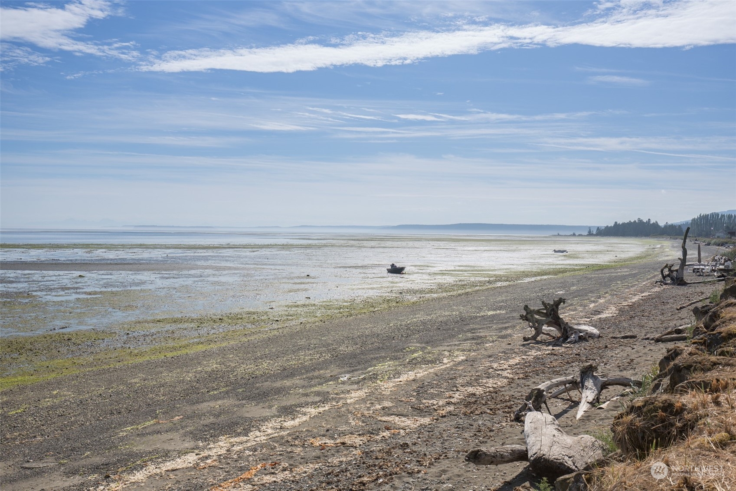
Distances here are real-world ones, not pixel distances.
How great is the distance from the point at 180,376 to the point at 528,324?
39.7 feet

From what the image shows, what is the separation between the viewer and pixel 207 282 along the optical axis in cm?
3897

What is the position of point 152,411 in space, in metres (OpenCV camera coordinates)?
(-4.62, 3.57, 11.31)

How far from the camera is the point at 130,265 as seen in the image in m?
53.8

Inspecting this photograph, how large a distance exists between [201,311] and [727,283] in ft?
71.6

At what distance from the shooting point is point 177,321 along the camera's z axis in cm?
2370

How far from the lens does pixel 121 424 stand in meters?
10.5

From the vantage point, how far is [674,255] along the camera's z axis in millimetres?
70500

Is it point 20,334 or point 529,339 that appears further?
point 20,334

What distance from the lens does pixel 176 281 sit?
3944 centimetres

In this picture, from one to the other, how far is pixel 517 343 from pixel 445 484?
34.3ft

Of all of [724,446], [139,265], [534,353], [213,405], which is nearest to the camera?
[724,446]

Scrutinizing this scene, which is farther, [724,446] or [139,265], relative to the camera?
[139,265]

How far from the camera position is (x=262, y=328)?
72.1 feet

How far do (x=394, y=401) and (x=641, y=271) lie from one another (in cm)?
3828

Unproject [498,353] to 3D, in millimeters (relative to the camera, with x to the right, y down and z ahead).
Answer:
(3736, 3078, 15078)

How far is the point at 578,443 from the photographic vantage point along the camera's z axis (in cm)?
610

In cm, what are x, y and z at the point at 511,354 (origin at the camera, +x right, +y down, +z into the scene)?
(400, 306, 1473)

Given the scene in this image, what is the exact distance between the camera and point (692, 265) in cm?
3622

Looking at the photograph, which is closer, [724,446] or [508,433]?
[724,446]

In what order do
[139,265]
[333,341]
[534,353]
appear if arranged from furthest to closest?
[139,265] → [333,341] → [534,353]

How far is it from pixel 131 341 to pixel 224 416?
10.8 metres

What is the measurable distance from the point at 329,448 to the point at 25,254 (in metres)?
76.8
